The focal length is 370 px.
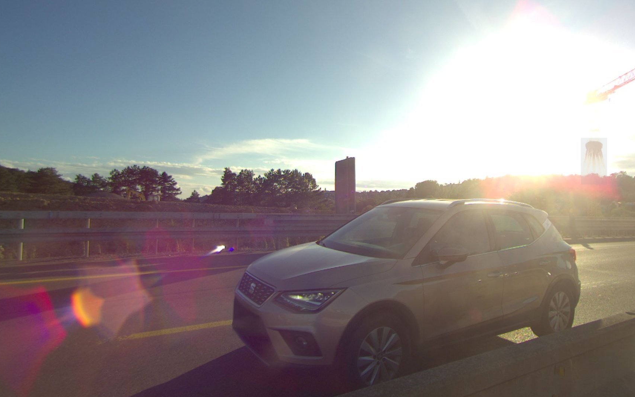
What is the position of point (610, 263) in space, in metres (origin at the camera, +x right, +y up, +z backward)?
(7.60, -1.61, -9.31)

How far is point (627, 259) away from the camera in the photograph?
10055mm

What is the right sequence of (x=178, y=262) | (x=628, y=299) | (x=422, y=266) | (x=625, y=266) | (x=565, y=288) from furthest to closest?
(x=625, y=266) > (x=178, y=262) > (x=628, y=299) > (x=565, y=288) > (x=422, y=266)

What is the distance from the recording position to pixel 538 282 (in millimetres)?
3816

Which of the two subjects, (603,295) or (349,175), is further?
(349,175)

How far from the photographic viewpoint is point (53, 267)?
755cm

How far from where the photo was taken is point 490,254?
3.43 m

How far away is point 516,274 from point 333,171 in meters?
11.0

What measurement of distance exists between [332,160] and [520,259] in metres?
11.0

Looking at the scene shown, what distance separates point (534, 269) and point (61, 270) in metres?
8.08

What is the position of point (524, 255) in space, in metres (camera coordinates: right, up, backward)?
(2.13, -0.56, -3.72)

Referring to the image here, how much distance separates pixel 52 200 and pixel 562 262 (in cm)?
1791

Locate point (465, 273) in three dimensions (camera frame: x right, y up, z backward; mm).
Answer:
(1336, -646, -3267)

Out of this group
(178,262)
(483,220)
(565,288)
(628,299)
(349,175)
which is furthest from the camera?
(349,175)

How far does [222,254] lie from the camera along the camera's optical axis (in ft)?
31.6

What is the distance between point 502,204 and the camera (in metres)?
3.92

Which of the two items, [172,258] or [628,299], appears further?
[172,258]

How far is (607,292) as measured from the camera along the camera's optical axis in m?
6.09

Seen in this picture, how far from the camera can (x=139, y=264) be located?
7.95 m

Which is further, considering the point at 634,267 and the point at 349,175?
the point at 349,175

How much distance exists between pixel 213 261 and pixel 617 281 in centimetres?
847

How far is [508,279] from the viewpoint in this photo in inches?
138

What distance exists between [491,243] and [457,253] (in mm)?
357
